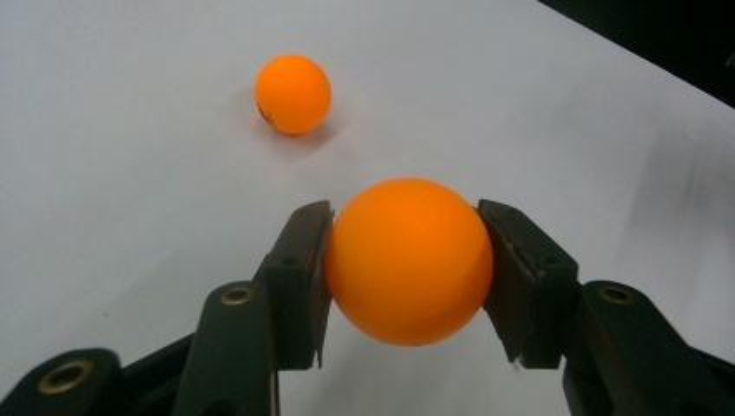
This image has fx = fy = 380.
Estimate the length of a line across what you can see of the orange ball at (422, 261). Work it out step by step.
Real size ≈ 3.4 cm
Opposite edges: (325, 261), (493, 261)
Apparent size = 493 - 325 = 168 px
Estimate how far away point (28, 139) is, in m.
0.176
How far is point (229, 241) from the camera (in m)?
0.168
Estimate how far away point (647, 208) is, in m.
0.235
